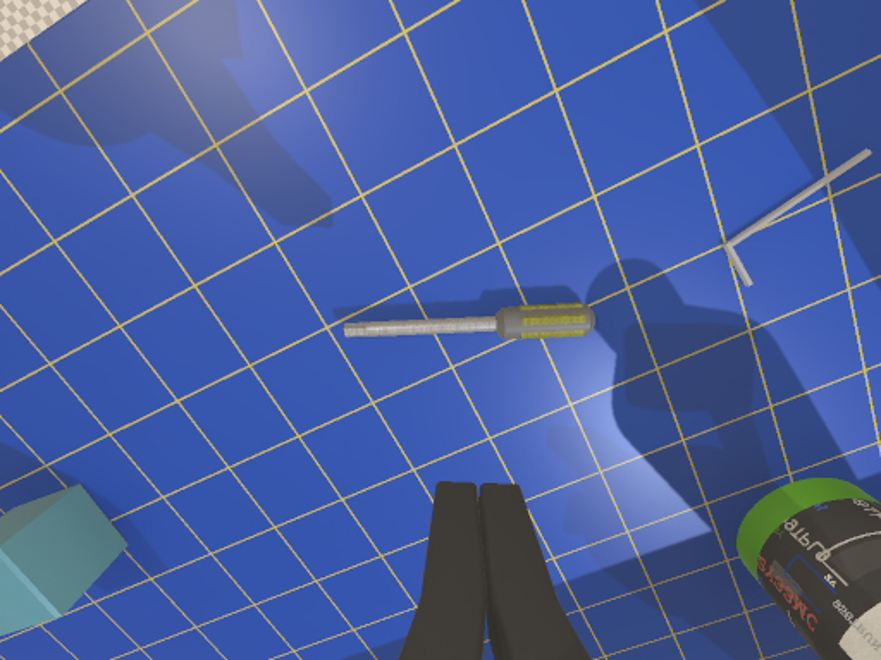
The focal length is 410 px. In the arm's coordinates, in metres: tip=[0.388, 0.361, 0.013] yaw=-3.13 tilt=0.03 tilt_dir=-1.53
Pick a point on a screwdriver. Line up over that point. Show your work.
Screwdriver: pixel (503, 323)
Where the gripper would land: (462, 356)
Gap right in the image ≈ 0.015 m
Gap up in the image ≈ 0.021 m
Image right, in the arm's axes = (cos(yaw), sin(yaw)) = (cos(-3.13), sin(-3.13)) = (-1.000, -0.012)
Image up, in the arm's axes = (-sin(yaw), cos(yaw)) = (0.012, -1.000)
Move = gap right · image right + gap up · image up = 0.015 · (-1.000, -0.012) + 0.021 · (0.012, -1.000) = (-0.015, -0.021) m
Goal = tip + move = (0.388, 0.361) + (-0.015, -0.021) = (0.373, 0.340) m
Length of the move = √((-0.015)² + (-0.021)²) = 0.026 m
Lined up already (within 0.02 m)? 0.026 ≥ 0.02, so no
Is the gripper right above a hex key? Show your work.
Hex key: pixel (782, 210)
Where the gripper would land: (462, 356)
Gap right in the image ≈ 0.123 m
Gap up in the image ≈ 0.069 m
Image right, in the arm's axes = (cos(yaw), sin(yaw)) = (cos(-3.13), sin(-3.13)) = (-1.000, -0.012)
Image up, in the arm's axes = (-sin(yaw), cos(yaw)) = (0.012, -1.000)
Move = gap right · image right + gap up · image up = 0.123 · (-1.000, -0.012) + 0.069 · (0.012, -1.000) = (-0.122, -0.070) m
Goal = tip + move = (0.388, 0.361) + (-0.122, -0.070) = (0.266, 0.291) m
Length of the move = √((-0.122)² + (-0.070)²) = 0.141 m
Lined up (within 0.02 m)? 0.141 ≥ 0.02, so no
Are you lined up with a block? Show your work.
Block: pixel (52, 556)
Where the gripper would land: (462, 356)
Gap right in the image ≈ -0.185 m
Gap up in the image ≈ -0.094 m
Image right, in the arm's axes = (cos(yaw), sin(yaw)) = (cos(-3.13), sin(-3.13)) = (-1.000, -0.012)
Image up, in the arm's axes = (-sin(yaw), cos(yaw)) = (0.012, -1.000)
Move = gap right · image right + gap up · image up = -0.185 · (-1.000, -0.012) + (-0.094) · (0.012, -1.000) = (0.184, 0.096) m
Goal = tip + move = (0.388, 0.361) + (0.184, 0.096) = (0.572, 0.457) m
Length of the move = √(0.184² + 0.096²) = 0.208 m
Lined up (within 0.02 m)? 0.208 ≥ 0.02, so no
